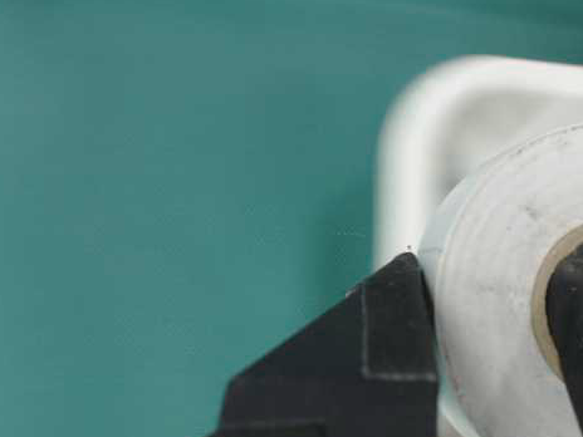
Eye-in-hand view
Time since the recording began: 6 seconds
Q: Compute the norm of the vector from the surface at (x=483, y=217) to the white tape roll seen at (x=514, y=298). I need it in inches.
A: 0.6 in
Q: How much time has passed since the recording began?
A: 6 seconds have passed since the recording began.
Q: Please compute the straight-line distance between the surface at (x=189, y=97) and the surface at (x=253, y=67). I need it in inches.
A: 0.9 in
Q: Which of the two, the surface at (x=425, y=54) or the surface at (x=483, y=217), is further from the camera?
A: the surface at (x=425, y=54)
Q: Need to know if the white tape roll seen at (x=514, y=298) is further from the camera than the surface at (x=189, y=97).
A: nope
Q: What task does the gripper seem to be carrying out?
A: It seems to be picking up or putting down a roll of tape at a white container.
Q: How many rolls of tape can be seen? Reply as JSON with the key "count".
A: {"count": 1}
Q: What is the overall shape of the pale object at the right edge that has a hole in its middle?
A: It is round, like a ring.
